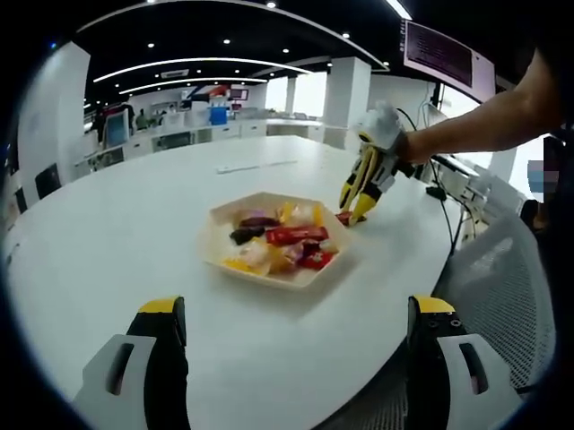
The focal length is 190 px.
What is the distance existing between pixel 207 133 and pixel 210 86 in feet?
16.90

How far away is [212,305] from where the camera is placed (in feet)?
0.60

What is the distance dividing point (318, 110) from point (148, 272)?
5884 millimetres

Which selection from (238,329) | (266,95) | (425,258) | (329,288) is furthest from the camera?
(266,95)

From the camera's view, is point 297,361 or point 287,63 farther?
point 287,63

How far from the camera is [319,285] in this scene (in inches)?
8.96

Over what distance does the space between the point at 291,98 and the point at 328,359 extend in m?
6.82

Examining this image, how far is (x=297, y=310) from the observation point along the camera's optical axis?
19.4cm

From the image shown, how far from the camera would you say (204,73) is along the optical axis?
4.58m

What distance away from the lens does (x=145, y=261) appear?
0.702 feet

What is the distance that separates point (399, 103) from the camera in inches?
137.48

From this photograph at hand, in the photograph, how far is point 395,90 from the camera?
341.7 centimetres

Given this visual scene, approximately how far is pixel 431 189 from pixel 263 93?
6848mm

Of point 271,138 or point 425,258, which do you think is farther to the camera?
point 271,138

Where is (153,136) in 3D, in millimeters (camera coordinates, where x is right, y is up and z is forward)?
(-1639, 953, 1605)

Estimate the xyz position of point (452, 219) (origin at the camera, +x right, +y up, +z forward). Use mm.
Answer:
(482, -2, 432)

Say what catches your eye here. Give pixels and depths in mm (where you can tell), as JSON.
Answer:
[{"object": "monitor", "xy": [439, 54]}, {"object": "red snack packet", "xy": [343, 218]}, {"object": "grey mesh chair", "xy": [502, 278]}, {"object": "pale hexagonal tray", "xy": [218, 247], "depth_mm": 254}]

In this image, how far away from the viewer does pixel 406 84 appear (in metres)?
3.15
